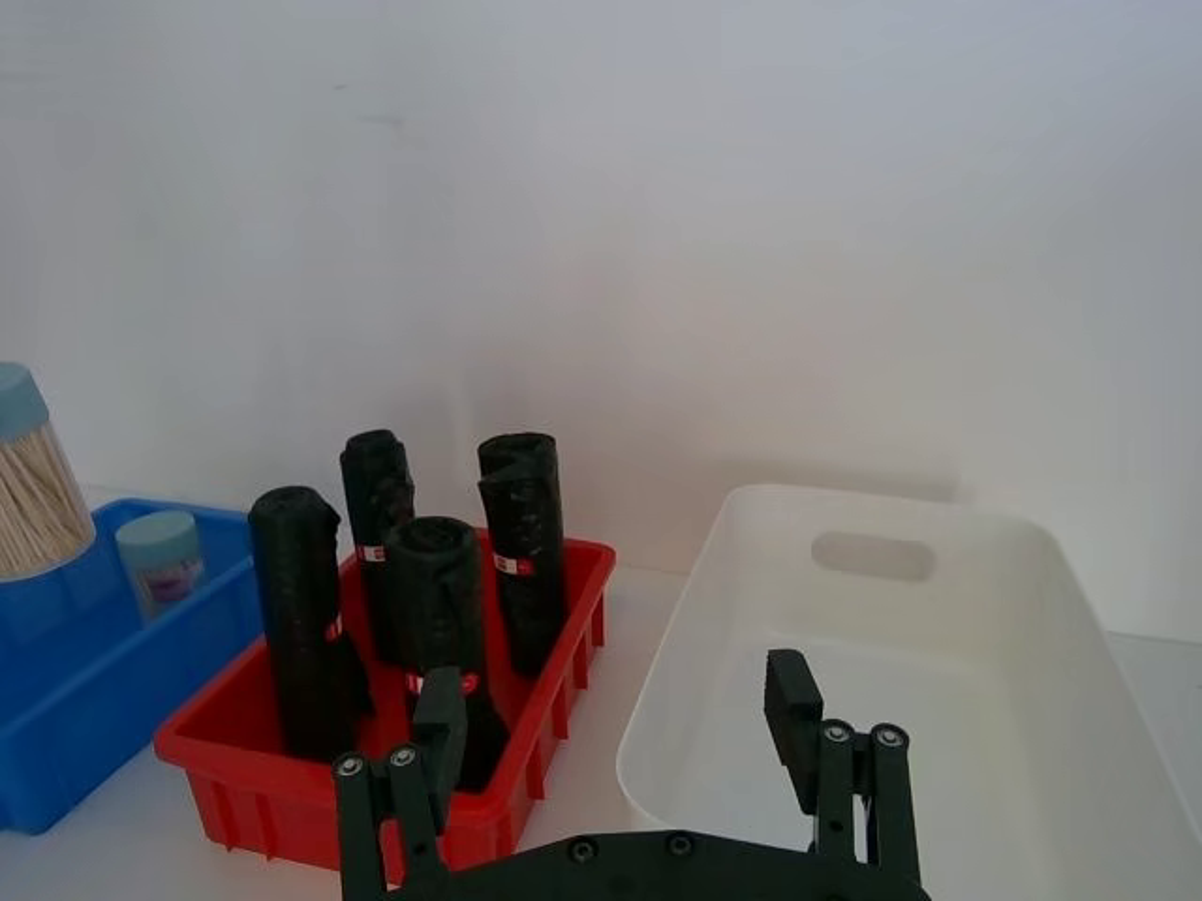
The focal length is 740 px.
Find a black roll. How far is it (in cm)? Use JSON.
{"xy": [519, 464], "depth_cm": 43.0}
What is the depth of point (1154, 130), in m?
0.424
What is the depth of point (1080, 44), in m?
0.419
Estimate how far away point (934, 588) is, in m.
0.485
